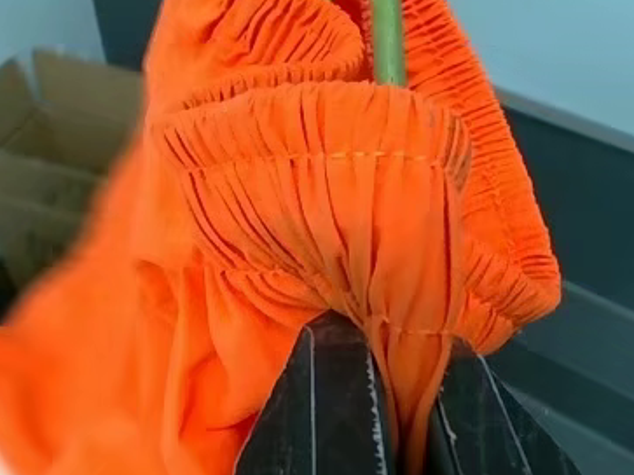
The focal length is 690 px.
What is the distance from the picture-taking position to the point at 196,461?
0.12m

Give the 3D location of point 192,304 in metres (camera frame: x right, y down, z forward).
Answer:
(-0.021, 0.012, 0.119)

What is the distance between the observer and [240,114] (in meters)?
0.09

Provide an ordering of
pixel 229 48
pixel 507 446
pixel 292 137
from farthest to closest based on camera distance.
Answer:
pixel 229 48, pixel 292 137, pixel 507 446

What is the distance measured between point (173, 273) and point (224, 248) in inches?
1.12

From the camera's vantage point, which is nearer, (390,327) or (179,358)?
(390,327)

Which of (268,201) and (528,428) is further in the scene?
(268,201)

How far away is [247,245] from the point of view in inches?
3.78

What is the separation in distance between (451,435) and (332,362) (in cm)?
1.5

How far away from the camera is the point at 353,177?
82mm

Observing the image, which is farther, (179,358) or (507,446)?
(179,358)

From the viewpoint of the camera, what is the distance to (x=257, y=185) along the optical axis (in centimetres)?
9.0

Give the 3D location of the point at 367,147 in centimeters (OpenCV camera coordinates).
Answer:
(0.6, -1.0, 8.2)

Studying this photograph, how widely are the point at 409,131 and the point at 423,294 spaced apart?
0.02m

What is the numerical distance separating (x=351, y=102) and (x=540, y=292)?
44mm

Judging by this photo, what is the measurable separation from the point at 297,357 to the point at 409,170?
25mm

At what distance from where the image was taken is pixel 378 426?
0.07 metres

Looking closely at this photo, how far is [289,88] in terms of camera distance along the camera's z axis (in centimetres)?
8.8

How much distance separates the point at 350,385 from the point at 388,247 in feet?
0.06

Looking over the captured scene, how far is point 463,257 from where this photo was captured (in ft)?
0.28

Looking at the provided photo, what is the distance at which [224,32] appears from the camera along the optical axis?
11.4 cm

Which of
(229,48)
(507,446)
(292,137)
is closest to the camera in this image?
(507,446)

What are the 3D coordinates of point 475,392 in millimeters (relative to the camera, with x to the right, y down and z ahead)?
(17, 16, 71)
